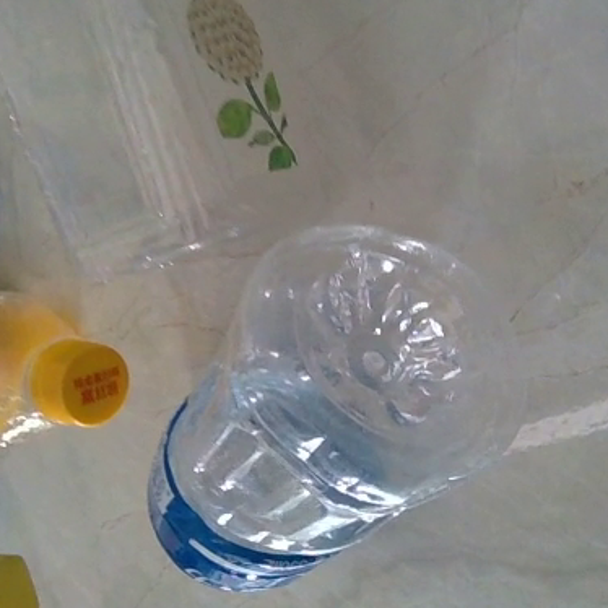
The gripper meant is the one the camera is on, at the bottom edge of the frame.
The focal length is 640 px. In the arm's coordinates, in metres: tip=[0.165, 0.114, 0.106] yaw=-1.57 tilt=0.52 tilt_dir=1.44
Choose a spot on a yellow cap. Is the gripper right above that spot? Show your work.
Yellow cap: pixel (78, 377)
Where the gripper would land: (474, 423)
Error right in the picture ~ -0.143 m
Error up in the picture ~ -0.026 m (measured in the arm's xy plane; from this camera angle, the point appears above the landing spot)
Picture right, in the arm's axes = (cos(yaw), sin(yaw)) = (cos(-1.57), sin(-1.57)) = (0.001, -1.000)
Picture up, in the arm's axes = (-sin(yaw), cos(yaw)) = (1.000, 0.001)
Move = error right * picture right + error up * picture up = -0.143 * (0.001, -1.000) + (-0.026) * (1.000, 0.001) = (-0.026, 0.143) m
Target = tip + move = (0.165, 0.114) + (-0.026, 0.143) = (0.139, 0.257) m
Distance to move = sqrt((-0.026)**2 + 0.143**2) = 0.145 m
Lined up (within 0.02 m)? 0.145 >= 0.02, so no
